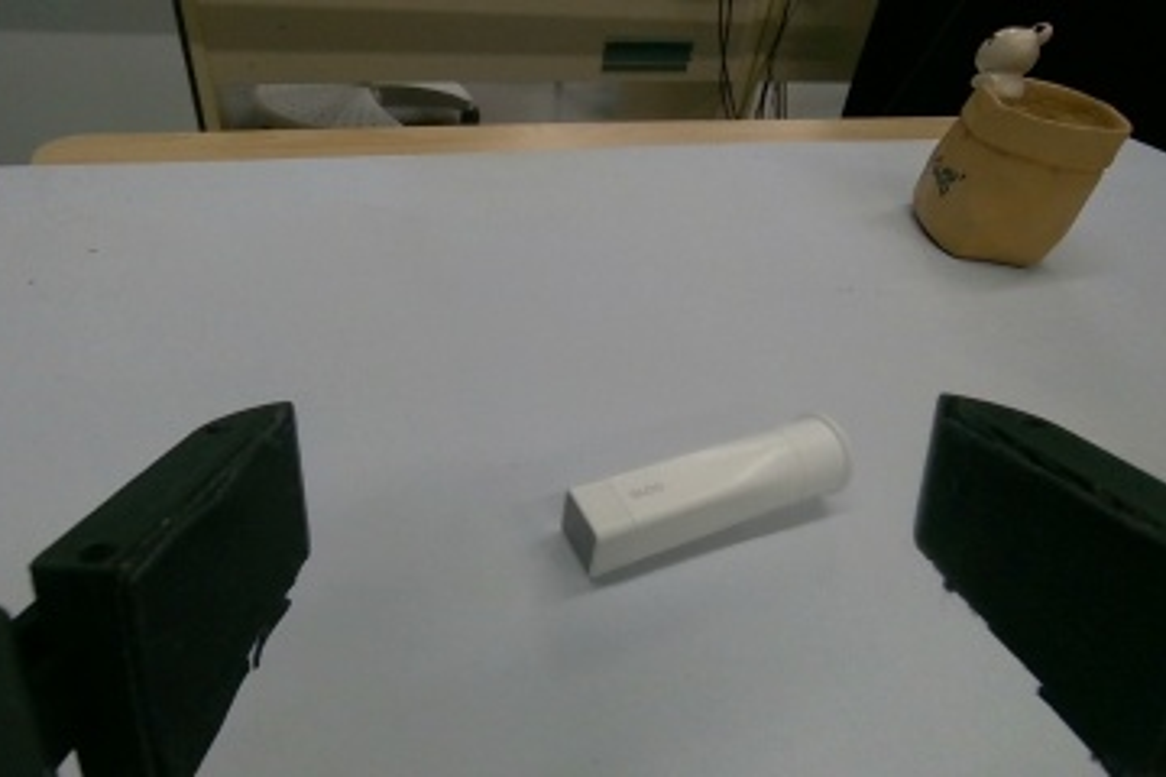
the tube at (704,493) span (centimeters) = 9.0
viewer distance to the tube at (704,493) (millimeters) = 201
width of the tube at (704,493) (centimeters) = 2.3
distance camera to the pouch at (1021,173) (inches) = 13.4
